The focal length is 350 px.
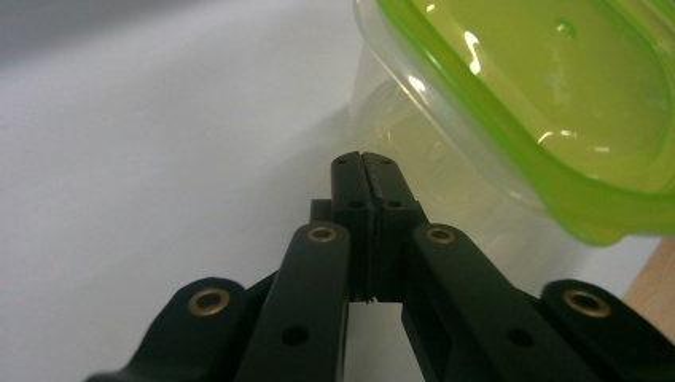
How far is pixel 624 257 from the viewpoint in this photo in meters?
0.135

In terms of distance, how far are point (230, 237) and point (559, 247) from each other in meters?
0.116

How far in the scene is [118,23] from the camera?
12.4 cm

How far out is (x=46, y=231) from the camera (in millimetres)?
95

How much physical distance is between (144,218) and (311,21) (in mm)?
103

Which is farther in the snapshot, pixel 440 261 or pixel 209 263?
pixel 209 263

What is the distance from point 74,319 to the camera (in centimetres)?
8.9

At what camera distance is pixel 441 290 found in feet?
0.199

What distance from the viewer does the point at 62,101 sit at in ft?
0.359

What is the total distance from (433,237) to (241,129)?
0.255 ft

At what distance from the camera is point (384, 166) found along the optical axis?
0.353ft

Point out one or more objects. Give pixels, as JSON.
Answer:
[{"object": "container", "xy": [511, 120]}]

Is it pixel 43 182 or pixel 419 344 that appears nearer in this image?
pixel 419 344

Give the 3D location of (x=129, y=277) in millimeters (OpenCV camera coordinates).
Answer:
(-58, 24, 96)

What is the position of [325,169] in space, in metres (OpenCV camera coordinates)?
(-0.004, -0.008, 0.120)

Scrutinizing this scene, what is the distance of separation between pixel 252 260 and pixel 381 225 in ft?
0.146

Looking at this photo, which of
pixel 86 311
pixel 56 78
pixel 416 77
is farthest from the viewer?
pixel 416 77

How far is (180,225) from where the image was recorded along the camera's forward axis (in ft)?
0.341
